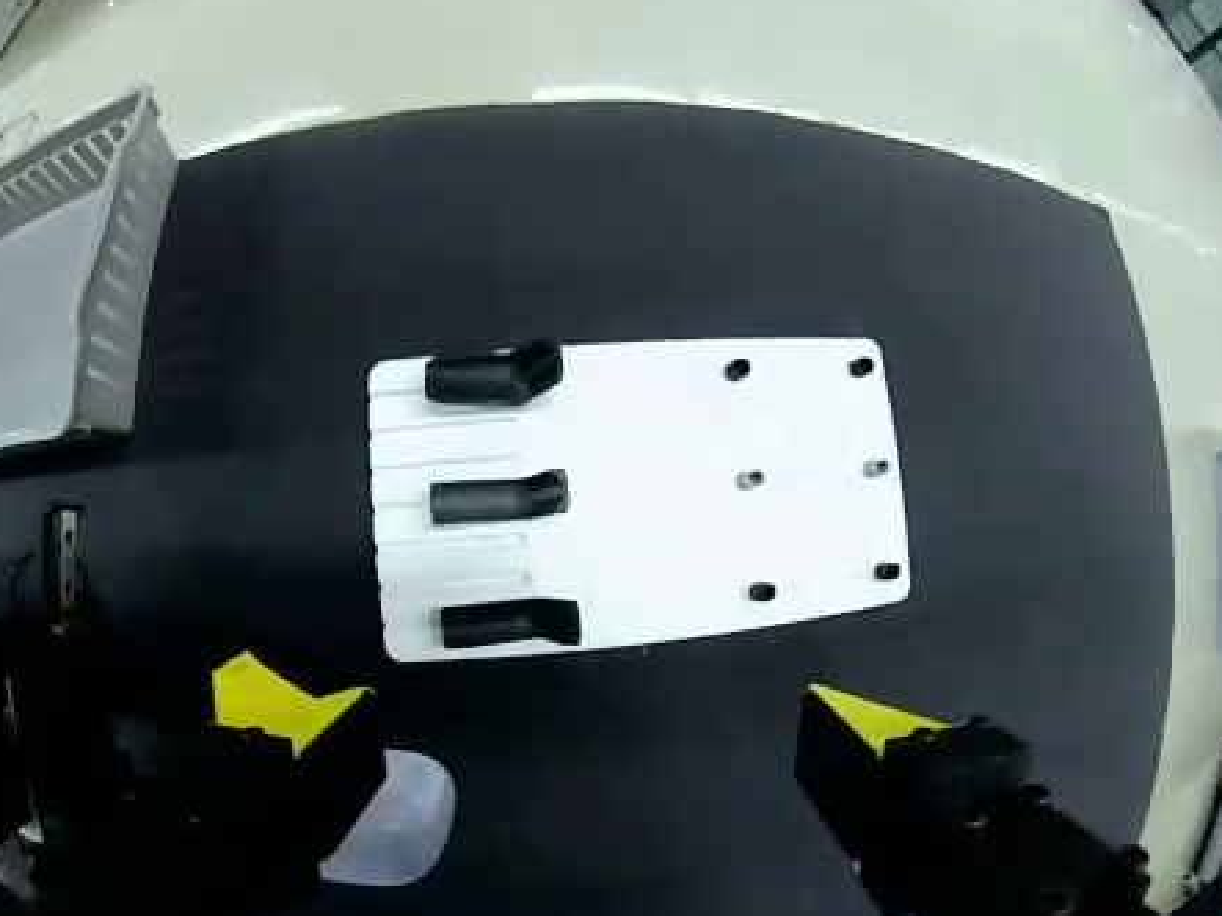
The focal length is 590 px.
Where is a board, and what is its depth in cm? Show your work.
Position in the image: (671, 445)
Endpoints: (623, 342), (649, 644)
Span in pixels = √((649 − 623)² + (644 − 342)²) = 303 px
Physical span ≈ 16.1 cm
Depth = focal length × physical span / span in pixels = 590 × 16.1 / 303 = 31.3 cm
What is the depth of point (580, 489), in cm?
29.8
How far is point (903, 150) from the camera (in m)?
0.353
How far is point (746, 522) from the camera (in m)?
0.306
